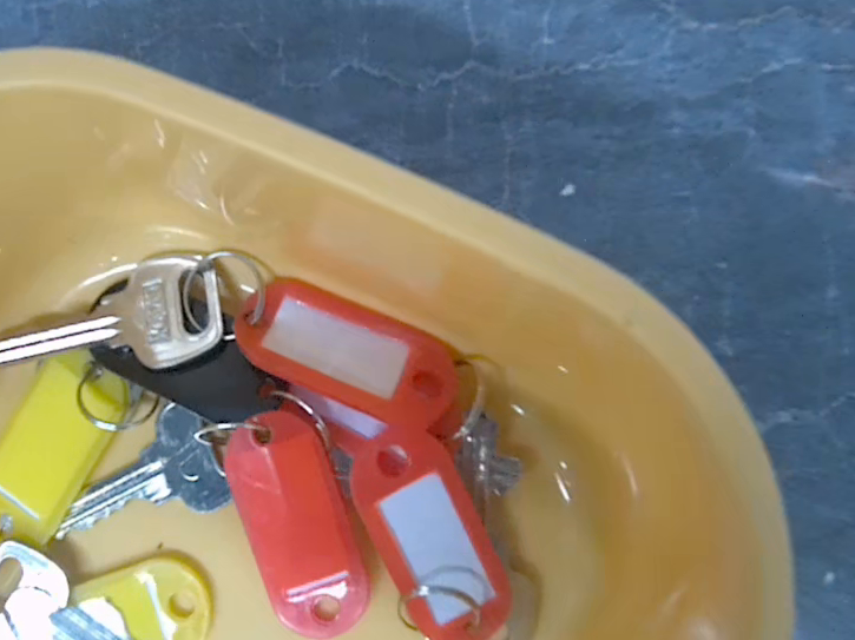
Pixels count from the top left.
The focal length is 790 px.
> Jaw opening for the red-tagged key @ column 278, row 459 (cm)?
2.2
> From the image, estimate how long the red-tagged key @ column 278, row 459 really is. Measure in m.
0.048
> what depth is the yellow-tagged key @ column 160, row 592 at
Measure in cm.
17.9
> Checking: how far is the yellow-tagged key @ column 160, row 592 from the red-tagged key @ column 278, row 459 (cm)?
4.1
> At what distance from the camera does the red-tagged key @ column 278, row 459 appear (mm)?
167
